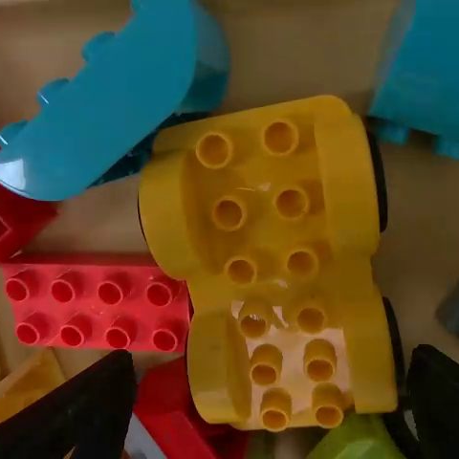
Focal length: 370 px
Question: Using only one horizontal arrow key, which one, left or right, walks a crosshair from the small red block at (87, 301) onto the pale green block at (361, 437)? Return JSON.
Answer: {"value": "right"}

Question: Which side should I shove the small red block at (87, 301) from, left or right, so it slides out of the frame across the closer side edge? Return JSON.
Answer: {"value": "right"}

Question: If the arm was aimed at the pale green block at (361, 437) but stopped at the orange-yellow brick at (259, 201), on which side of its target did it miss, left or right? Return JSON.
Answer: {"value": "left"}

